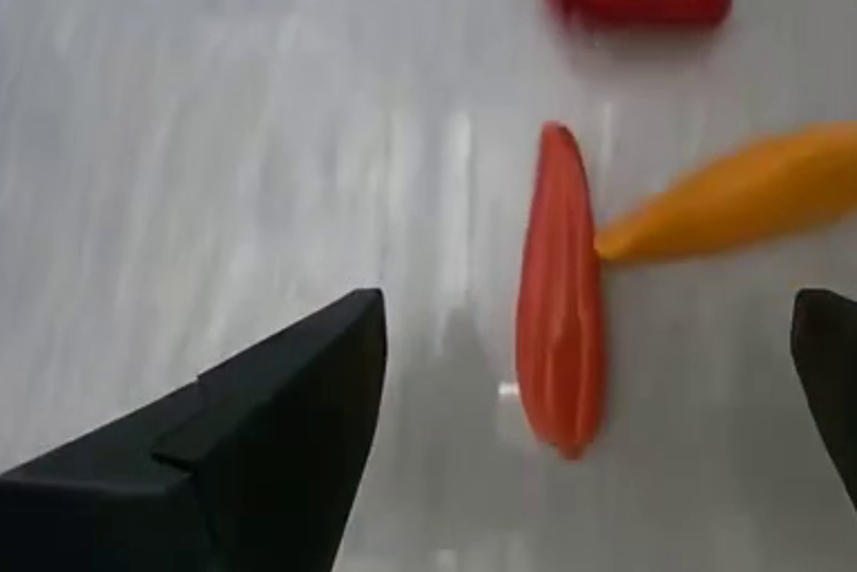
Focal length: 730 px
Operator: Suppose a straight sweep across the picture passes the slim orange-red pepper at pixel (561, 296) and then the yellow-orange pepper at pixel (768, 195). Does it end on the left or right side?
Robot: right
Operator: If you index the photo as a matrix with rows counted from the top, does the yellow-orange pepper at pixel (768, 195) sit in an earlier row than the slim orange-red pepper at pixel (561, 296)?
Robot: yes
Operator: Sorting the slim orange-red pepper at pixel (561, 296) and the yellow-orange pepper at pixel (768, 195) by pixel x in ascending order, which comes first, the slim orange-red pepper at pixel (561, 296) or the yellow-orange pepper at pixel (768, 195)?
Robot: the slim orange-red pepper
